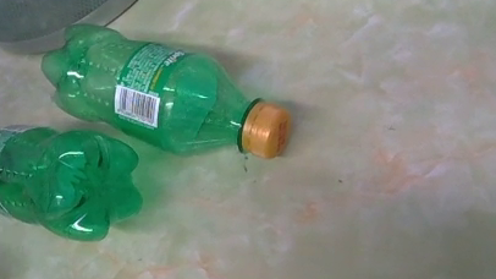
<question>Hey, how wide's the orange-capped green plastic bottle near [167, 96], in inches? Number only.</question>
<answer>2.2</answer>
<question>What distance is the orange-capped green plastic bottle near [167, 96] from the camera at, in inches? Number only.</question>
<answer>10.2</answer>
